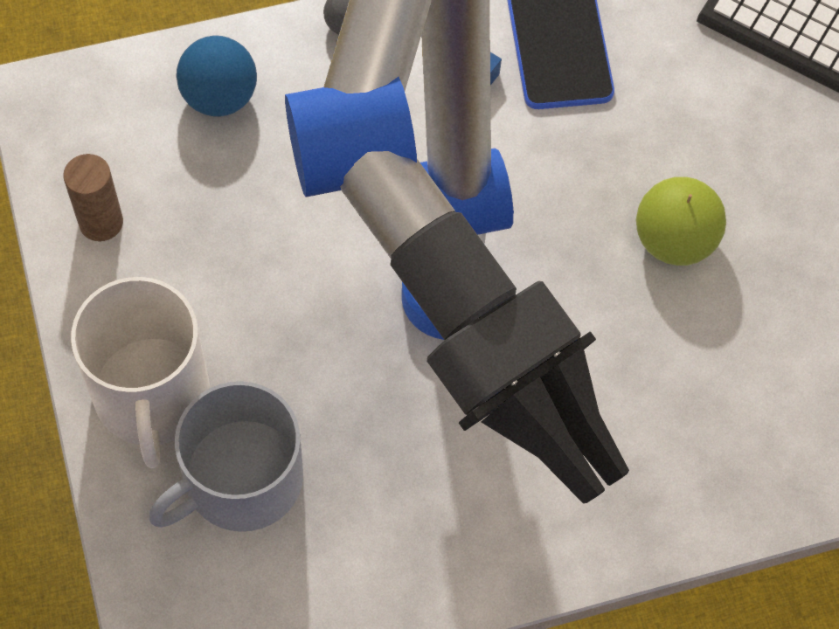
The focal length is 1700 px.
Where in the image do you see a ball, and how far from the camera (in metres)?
[216, 76], 1.383 metres

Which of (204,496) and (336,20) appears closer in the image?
(204,496)

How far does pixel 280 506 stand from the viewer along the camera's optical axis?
126.9 centimetres

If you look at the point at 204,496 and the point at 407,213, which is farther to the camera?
the point at 204,496

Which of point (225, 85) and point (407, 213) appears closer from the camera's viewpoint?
point (407, 213)

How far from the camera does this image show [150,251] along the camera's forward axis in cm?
138.5

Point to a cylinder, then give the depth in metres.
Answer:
(93,196), 1.319 metres

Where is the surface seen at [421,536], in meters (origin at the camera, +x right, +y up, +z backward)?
(0.002, -0.169, -1.292)

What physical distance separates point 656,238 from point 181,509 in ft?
1.401

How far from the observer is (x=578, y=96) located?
57.04 inches

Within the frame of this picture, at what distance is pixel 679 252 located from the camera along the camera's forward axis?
4.428 feet

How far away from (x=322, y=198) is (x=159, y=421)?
0.249 meters

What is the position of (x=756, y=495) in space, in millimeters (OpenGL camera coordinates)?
(260, -140, -1314)

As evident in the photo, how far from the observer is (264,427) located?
1.320 m

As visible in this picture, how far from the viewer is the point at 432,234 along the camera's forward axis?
3.035ft

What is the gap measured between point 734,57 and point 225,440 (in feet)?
1.826

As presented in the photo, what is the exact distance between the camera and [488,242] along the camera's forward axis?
1.398 metres

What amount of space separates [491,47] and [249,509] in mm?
478

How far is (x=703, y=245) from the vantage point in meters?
1.349
